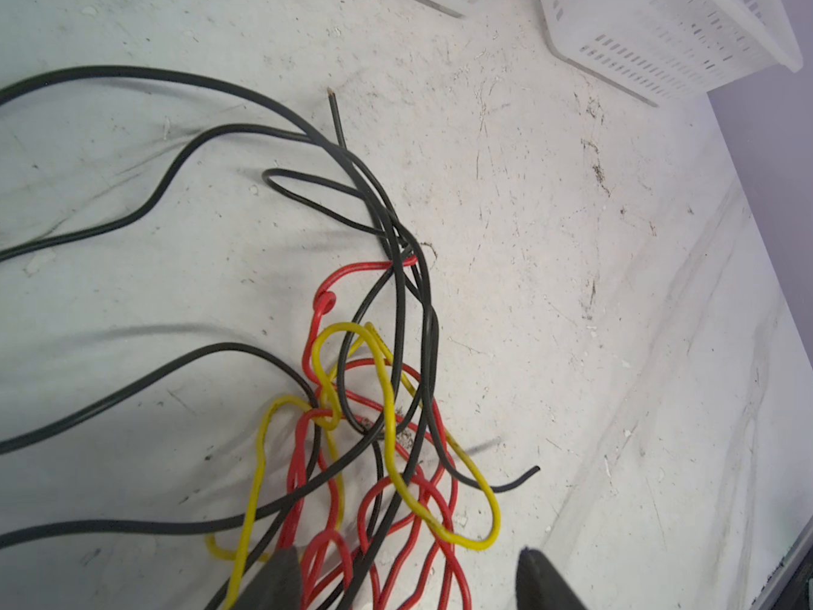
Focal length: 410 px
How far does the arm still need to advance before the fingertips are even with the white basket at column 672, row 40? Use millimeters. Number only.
326
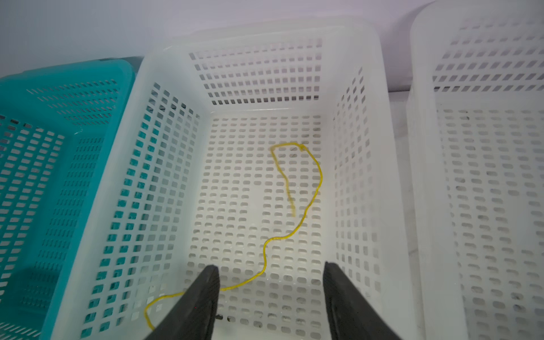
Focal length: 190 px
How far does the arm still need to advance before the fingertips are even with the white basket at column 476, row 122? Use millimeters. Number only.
165
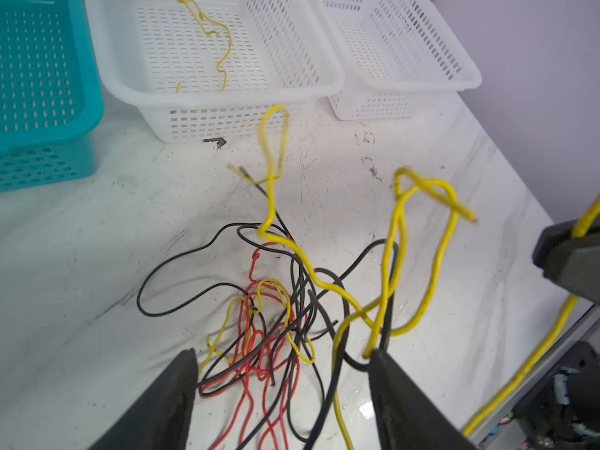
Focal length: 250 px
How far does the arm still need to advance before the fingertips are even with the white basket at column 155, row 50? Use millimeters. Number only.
385
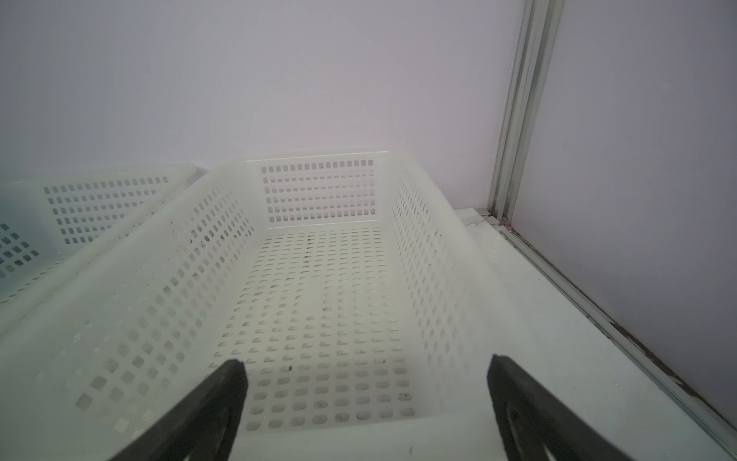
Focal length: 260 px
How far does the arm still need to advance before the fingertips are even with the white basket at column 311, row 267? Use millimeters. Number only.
202
